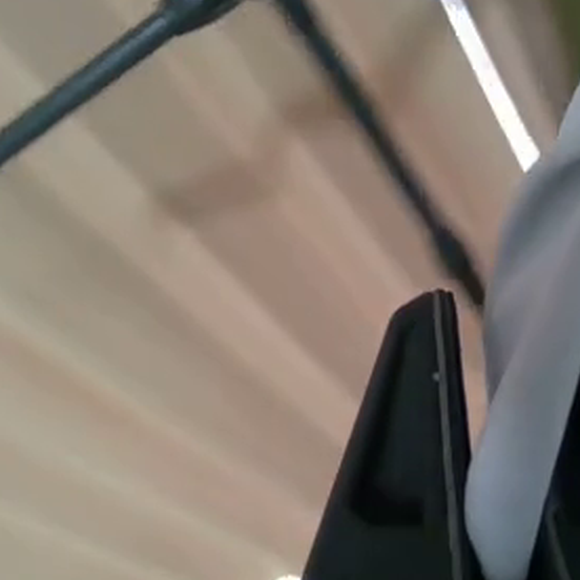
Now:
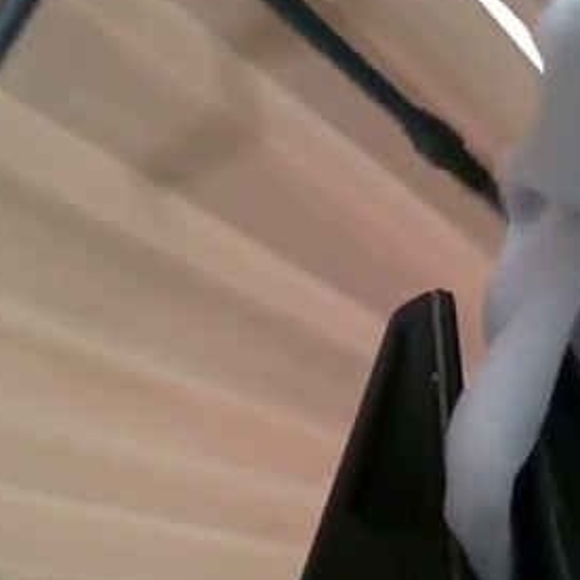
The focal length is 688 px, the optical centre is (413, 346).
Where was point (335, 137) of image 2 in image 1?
[345, 214]
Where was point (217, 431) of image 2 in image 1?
[146, 457]
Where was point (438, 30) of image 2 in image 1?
[464, 148]
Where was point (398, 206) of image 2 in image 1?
[383, 288]
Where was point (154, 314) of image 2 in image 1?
[123, 331]
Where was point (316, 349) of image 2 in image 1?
[267, 400]
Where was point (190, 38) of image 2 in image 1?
[243, 97]
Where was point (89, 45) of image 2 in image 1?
[149, 78]
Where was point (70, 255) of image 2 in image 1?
[61, 258]
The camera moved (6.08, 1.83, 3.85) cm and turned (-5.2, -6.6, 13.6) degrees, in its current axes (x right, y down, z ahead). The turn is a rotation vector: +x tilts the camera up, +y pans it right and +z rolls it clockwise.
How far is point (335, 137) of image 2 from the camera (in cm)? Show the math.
In image 1: (345, 214)
Lens distortion: small
Without the rotation = (345, 214) rotated by (5.2, 6.6, -13.6) degrees = (386, 160)
Parallax in x = 386 - 335 = 51 px
Pixels from centre = 386 - 413 = -27 px
Depth = (focal length * move right - pixels from centre * move ahead) / parallax = (688 * 6.08 - (-27) * 3.85) / 51 = (4183.04 - (-103.95)) / 51 = 4286.99 / 51 = 84.1 cm
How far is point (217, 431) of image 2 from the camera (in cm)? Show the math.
In image 1: (146, 457)
Lens distortion: small
Without the rotation = (146, 457) rotated by (5.2, 6.6, -13.6) degrees = (260, 439)
Parallax in x = 260 - 217 = 43 px
Pixels from centre = 260 - 413 = -153 px
Depth = (focal length * move right - pixels from centre * move ahead) / parallax = (688 * 6.08 - (-153) * 3.85) / 43 = (4183.04 - (-589.05)) / 43 = 4772.09 / 43 = 111.0 cm
